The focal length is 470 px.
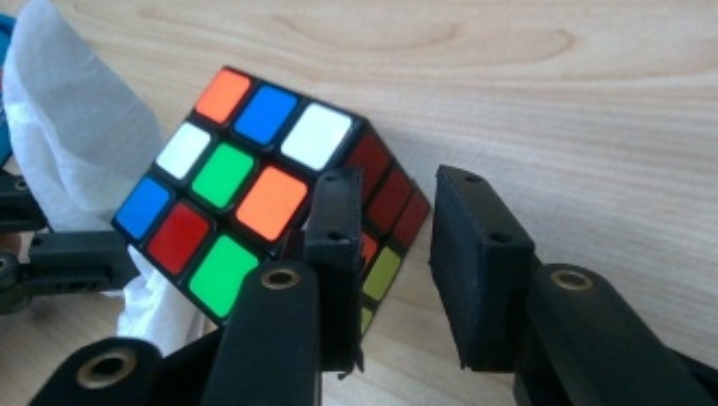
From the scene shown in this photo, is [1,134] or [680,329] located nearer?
[680,329]

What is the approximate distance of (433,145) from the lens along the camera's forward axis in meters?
0.161

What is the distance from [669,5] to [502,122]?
6.3 centimetres

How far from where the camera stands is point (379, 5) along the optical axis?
201mm

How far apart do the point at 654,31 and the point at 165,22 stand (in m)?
0.247

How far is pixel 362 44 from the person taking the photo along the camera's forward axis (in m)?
0.195

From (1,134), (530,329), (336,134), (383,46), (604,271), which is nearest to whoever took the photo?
(530,329)

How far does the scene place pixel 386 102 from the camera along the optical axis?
0.177 meters

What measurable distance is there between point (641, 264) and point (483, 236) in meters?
0.070

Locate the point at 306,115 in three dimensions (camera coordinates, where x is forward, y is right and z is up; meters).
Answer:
(0.106, -0.012, 0.020)

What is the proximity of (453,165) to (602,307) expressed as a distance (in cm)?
9.5

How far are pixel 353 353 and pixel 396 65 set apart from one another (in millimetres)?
132

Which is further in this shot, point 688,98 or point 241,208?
point 688,98

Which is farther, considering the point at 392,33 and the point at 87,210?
the point at 392,33

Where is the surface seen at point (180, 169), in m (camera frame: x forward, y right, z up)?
(0.121, -0.046, 0.009)

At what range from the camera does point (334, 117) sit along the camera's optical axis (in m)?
0.102

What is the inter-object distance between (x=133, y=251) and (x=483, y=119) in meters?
0.122

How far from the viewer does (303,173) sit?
10.2 cm

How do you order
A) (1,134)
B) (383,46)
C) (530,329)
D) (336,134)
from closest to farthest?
(530,329), (336,134), (383,46), (1,134)

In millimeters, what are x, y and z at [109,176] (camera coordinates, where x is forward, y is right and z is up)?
(137, -74, 8)

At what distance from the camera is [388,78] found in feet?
0.596

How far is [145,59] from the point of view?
0.262m

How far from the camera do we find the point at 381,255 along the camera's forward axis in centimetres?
13.0
